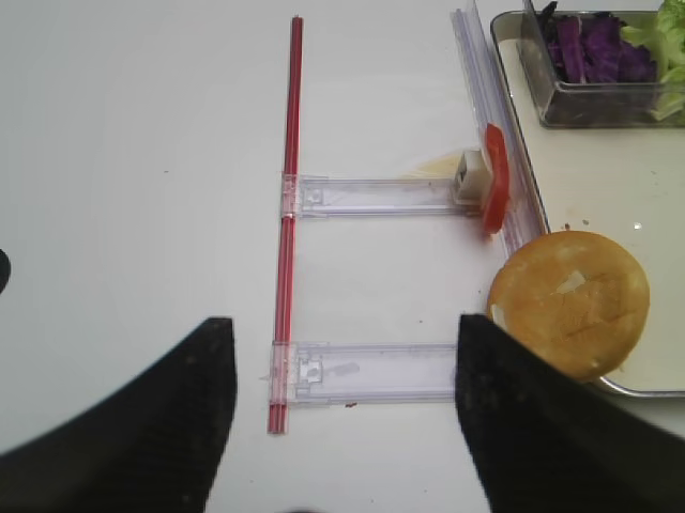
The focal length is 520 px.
The Euclidean distance from the gripper fingertips to the upright tomato slice @ (492, 192) is 255 millimetres.
